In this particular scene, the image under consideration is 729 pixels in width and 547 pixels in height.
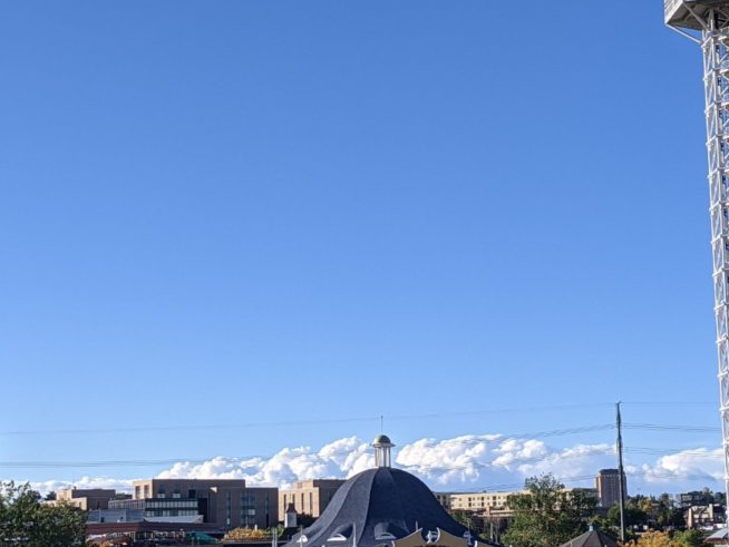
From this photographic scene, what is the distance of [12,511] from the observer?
56.9 m

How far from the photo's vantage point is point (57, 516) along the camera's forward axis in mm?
58886

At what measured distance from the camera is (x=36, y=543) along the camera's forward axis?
56.8 m

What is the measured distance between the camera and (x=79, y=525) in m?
59.9
